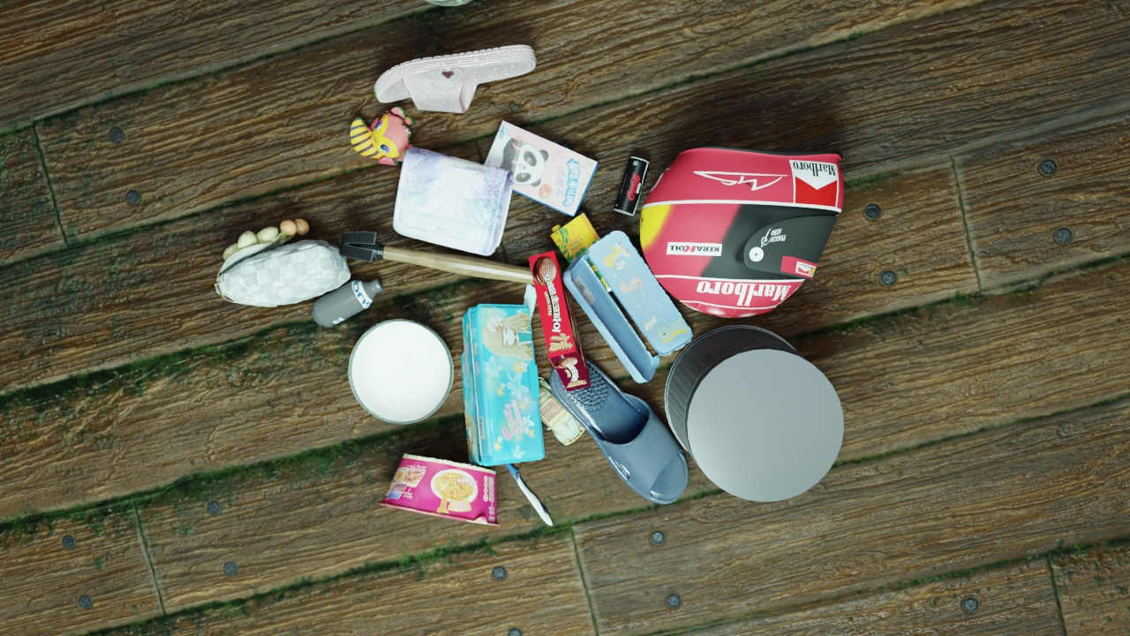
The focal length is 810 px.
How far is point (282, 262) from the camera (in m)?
1.134
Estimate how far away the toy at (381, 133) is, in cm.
119.9
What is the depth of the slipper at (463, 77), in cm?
116.3
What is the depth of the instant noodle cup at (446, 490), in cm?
117.0
